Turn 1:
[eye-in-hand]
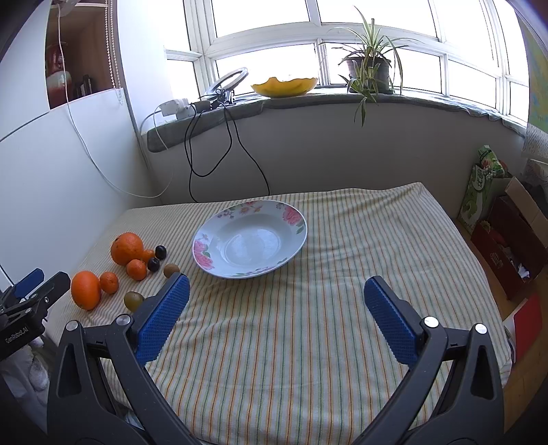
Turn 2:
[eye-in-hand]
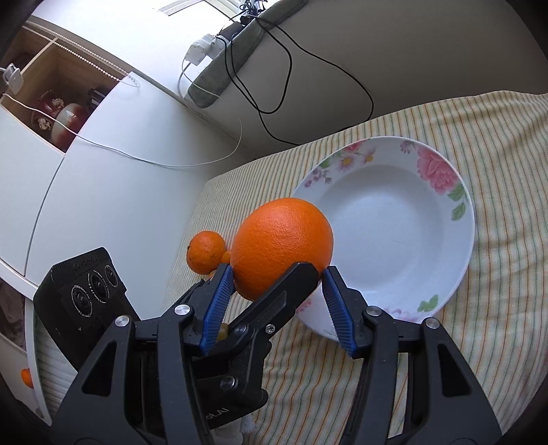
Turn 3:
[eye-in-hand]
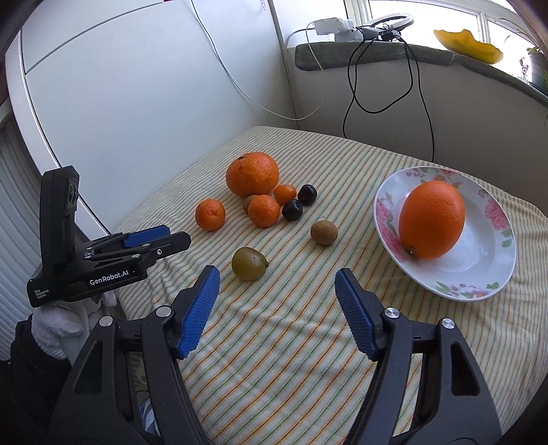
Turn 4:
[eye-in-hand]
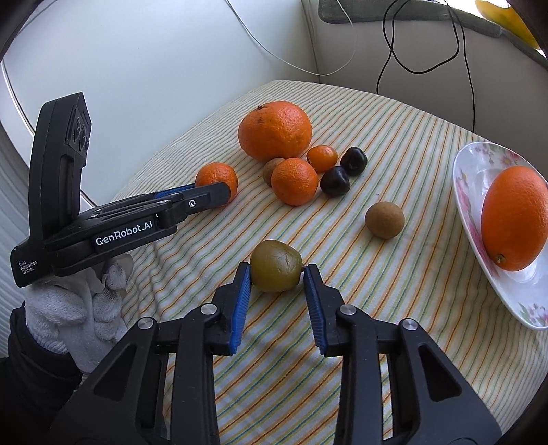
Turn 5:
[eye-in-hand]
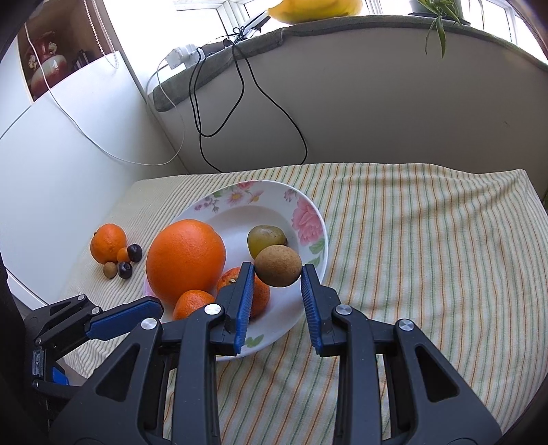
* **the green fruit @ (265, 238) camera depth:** 169 millimeters
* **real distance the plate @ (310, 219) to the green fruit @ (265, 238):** 39 millimeters
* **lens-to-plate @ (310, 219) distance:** 167 millimeters
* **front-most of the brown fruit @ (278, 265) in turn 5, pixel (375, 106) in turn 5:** The brown fruit @ (278, 265) in turn 5
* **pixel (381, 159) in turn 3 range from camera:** 294 millimeters
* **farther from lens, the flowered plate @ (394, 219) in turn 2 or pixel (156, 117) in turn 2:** Pixel (156, 117) in turn 2
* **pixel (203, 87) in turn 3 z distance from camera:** 382 millimeters
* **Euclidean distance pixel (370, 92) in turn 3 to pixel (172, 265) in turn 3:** 534 millimeters
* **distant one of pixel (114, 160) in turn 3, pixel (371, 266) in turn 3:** Pixel (114, 160) in turn 3
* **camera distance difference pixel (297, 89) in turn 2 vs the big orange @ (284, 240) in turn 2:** 290 millimeters
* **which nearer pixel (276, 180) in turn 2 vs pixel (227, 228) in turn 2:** Pixel (276, 180) in turn 2
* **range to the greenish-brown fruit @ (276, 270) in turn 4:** 111 millimeters
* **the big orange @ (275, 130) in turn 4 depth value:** 174 millimeters
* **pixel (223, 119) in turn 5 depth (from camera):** 459 millimeters
